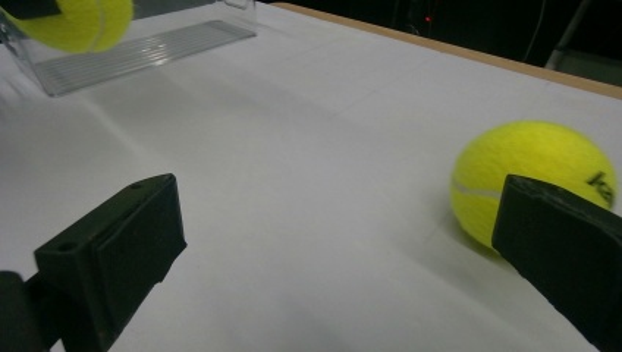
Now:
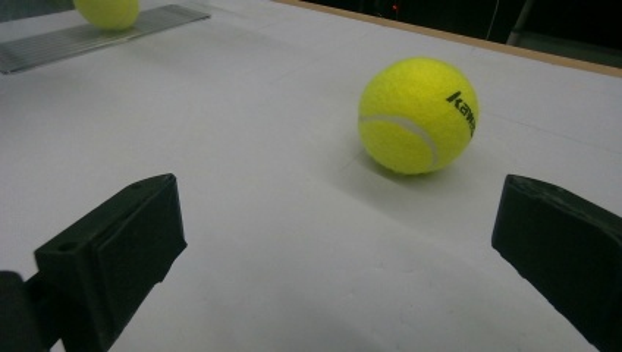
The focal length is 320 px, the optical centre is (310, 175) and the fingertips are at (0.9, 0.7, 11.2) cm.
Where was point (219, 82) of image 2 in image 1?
[272, 116]
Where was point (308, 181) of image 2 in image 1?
[389, 254]
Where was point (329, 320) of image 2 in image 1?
out of view
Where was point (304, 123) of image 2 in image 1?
[374, 174]
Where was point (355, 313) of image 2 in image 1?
out of view
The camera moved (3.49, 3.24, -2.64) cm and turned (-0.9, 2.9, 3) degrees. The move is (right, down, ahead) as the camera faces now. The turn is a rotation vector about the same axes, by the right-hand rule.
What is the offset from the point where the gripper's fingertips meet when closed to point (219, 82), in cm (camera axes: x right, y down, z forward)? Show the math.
Same point in image 1: (272, 116)
Lens distortion: small
With the camera's turn undone = (272, 116) rotated by (0.9, -2.9, -3) degrees = (252, 113)
Disparity in x = 252 - 219 = 33 px
Pixels from centre = 252 - 310 = -58 px
Depth = (focal length * move right - pixels from centre * move ahead) / disparity = (320 * 3.49 - (-58) * (-2.64)) / 33 = (1116.8 - 153.12) / 33 = 963.68 / 33 = 29.2 cm
Right of the camera = (x - centre x) * depth / focal length = (219 - 310) * 29.2 / 320 = -8.3 cm
Down from the camera = (y - centre y) * depth / focal length = (82 - 175) * 29.2 / 320 = -8.5 cm
From the fingertips = (right, down, depth) - fingertips = (-8.3, -8.5, 29.2) - (0.9, 0.7, 11.2) = (-9.2, -9.2, 18.0) cm
Between the fingers? no
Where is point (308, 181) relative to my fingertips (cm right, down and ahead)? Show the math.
Same point in image 1: (389, 254)
Lens distortion: small
With the camera's turn undone = (389, 254) rotated by (0.9, -2.9, -3) degrees = (376, 244)
Disparity in x = 376 - 308 = 68 px
Pixels from centre = 376 - 310 = 66 px
Depth = (focal length * move right - pixels from centre * move ahead) / disparity = (320 * 3.49 - 66 * (-2.64)) / 68 = (1116.8 - (-174.24)) / 68 = 1291.04 / 68 = 19.0 cm
Right of the camera = (x - centre x) * depth / focal length = (308 - 310) * 19.0 / 320 = -0.1 cm
Down from the camera = (y - centre y) * depth / focal length = (181 - 175) * 19.0 / 320 = 0.4 cm
From the fingertips = (right, down, depth) - fingertips = (-0.1, 0.4, 19.0) - (0.9, 0.7, 11.2) = (-1.0, -0.3, 7.8) cm
Between the fingers? no
